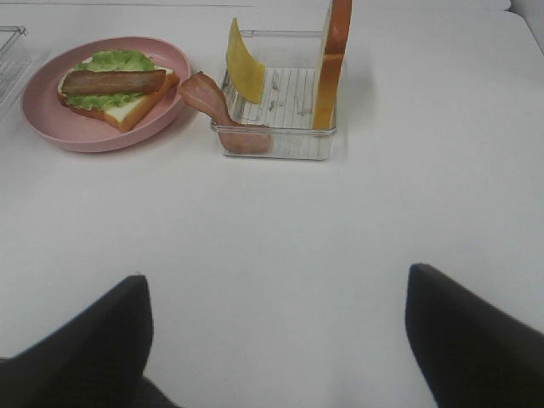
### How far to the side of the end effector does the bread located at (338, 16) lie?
right by 69 millimetres

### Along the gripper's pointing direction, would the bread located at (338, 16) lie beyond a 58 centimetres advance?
nope

